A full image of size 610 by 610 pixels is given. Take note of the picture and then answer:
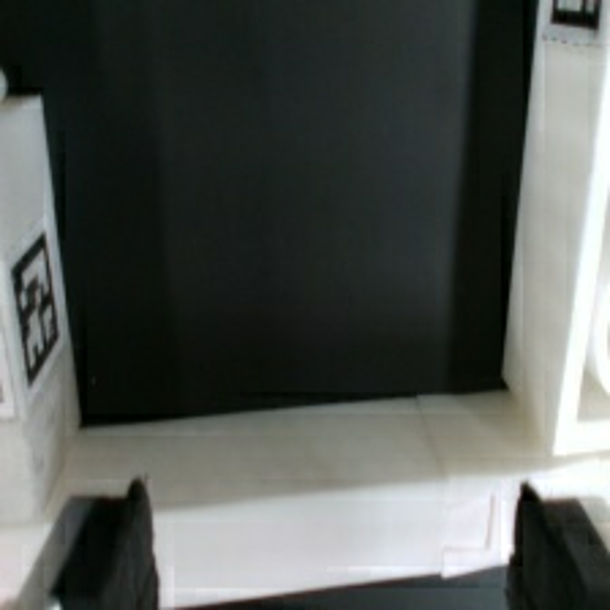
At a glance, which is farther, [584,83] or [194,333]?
[194,333]

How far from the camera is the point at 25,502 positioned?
0.124 meters

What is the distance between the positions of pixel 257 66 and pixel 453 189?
0.226 ft

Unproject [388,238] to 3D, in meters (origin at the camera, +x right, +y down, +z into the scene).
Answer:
(0.027, -0.012, 0.147)

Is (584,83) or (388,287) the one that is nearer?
(584,83)

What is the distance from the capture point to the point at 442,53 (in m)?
0.136

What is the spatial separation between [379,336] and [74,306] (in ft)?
0.338

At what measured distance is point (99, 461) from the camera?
14.0cm

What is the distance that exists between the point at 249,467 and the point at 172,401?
1.32 inches

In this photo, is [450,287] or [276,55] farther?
[450,287]

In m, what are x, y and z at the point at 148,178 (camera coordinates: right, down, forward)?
(-0.050, -0.022, 0.135)

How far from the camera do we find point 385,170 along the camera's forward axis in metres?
0.142

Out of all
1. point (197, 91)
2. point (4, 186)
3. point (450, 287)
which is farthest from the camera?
point (450, 287)

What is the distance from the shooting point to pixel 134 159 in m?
0.134

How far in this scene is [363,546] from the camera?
0.441ft

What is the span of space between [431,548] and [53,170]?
0.443 feet

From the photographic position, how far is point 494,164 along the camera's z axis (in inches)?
5.72

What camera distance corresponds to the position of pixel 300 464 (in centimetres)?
13.8

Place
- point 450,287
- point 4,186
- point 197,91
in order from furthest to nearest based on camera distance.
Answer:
point 450,287
point 197,91
point 4,186

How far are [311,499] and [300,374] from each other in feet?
0.103

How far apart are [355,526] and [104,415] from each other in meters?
0.088

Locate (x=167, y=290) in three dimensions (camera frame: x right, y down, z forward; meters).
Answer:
(-0.047, -0.002, 0.143)

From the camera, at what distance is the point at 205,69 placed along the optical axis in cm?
13.0
